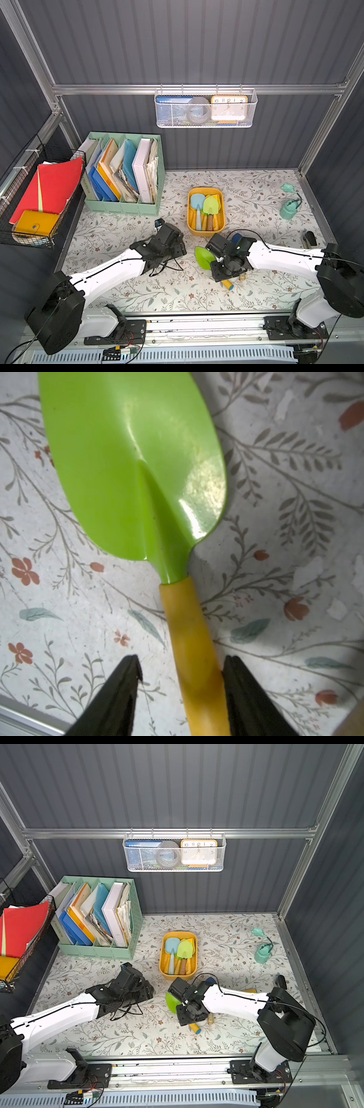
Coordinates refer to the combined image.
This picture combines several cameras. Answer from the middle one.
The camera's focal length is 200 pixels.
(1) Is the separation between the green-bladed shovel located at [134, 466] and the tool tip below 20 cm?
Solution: Yes.
